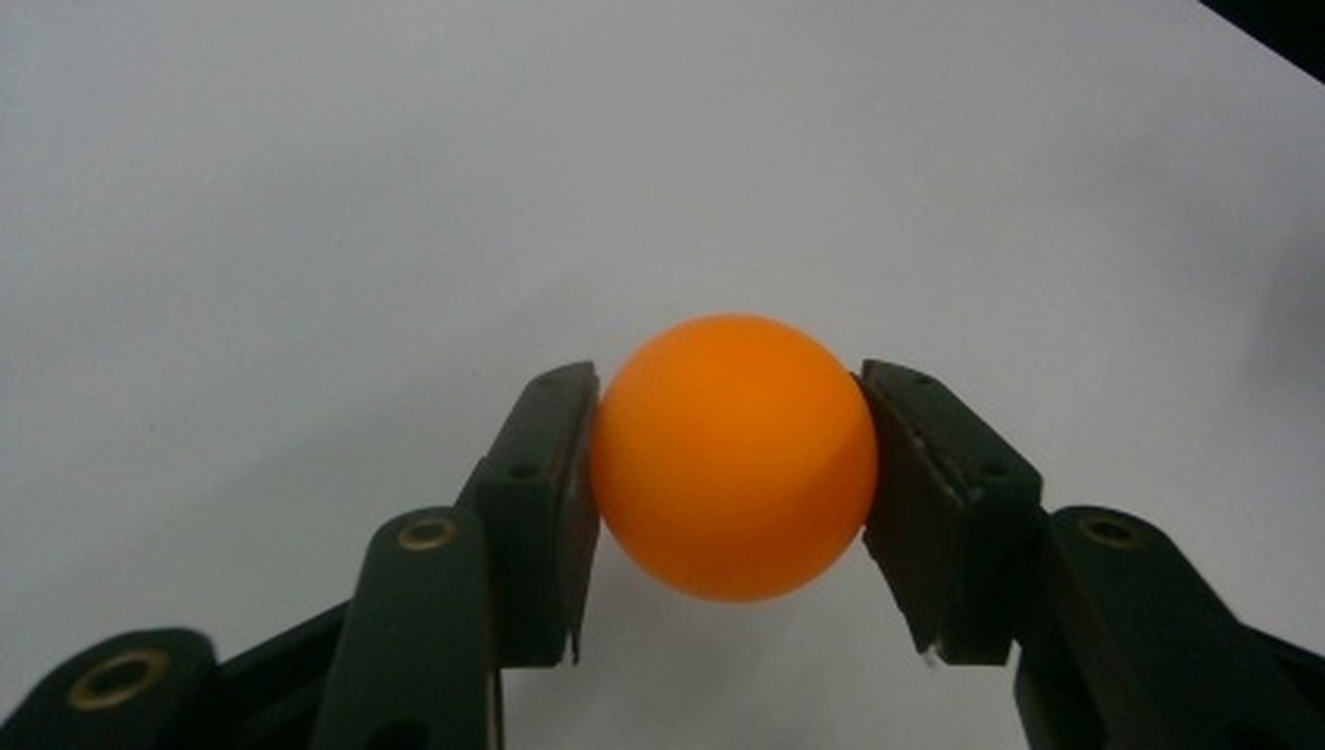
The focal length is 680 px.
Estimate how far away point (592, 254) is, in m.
0.179
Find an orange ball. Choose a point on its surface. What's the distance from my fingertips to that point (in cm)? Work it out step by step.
Where the fingertips would meet: pixel (720, 420), depth ≈ 11.4 cm
Orange ball: pixel (732, 451), depth ≈ 6.8 cm
Ahead = object depth - fingertip depth = 6.8 - 11.4 = -4.6 cm
Right of the fingertips ≈ -0.3 cm
Down from the fingertips ≈ 0.0 cm
Straight-line distance = √(ahead² + right² + down²) = √((-4.6)² + (-0.3)² + 0.0²) = 4.6 cm
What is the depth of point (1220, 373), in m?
0.223
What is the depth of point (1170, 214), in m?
0.260
